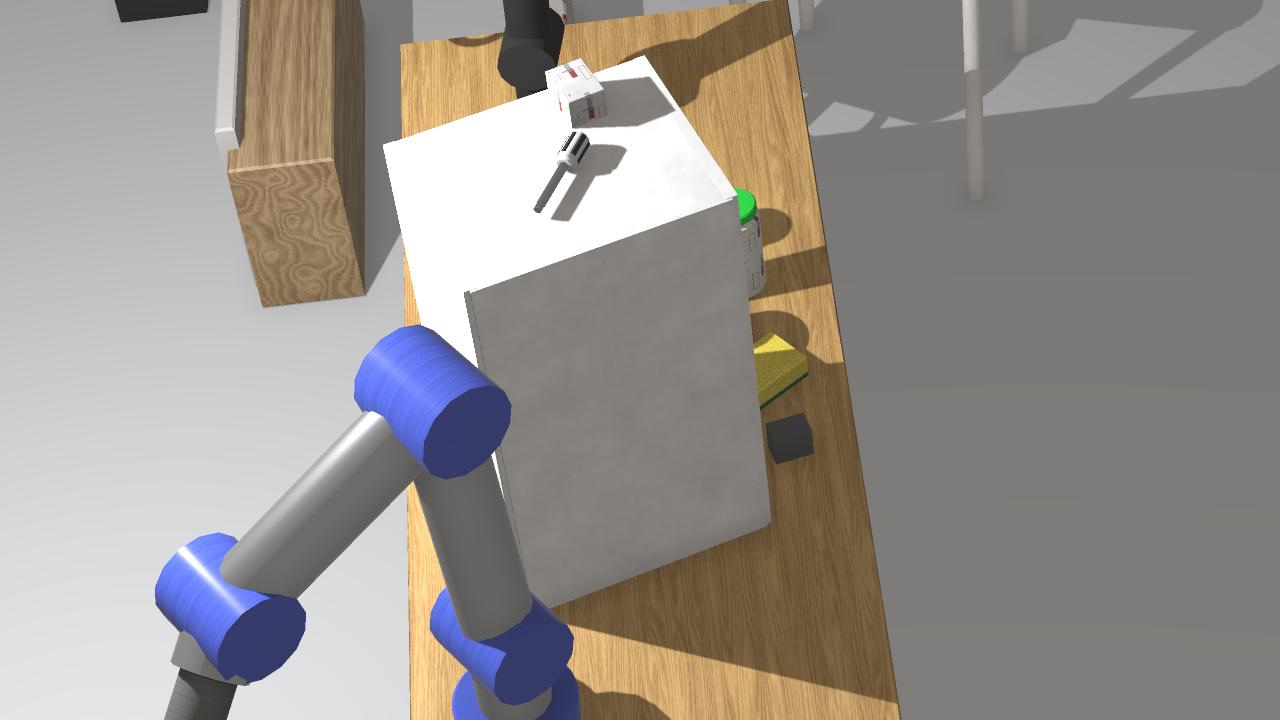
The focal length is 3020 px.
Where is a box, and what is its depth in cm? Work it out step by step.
Position in the image: (576, 93)
Edges: (566, 64), (587, 121)
Apparent size = sqrt((587 - 566)**2 + (121 - 64)**2) = 61 px
Actual size ~ 6.9 cm
Distance = focal length * actual size / apparent size = 3020 * 6.9 / 61 = 341.6 cm
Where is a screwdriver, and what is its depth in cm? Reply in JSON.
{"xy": [564, 164], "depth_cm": 320.8}
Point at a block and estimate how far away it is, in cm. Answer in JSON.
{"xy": [789, 438], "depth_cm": 358.2}
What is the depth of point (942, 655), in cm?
432.0
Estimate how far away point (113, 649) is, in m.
4.482
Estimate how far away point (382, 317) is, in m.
4.919
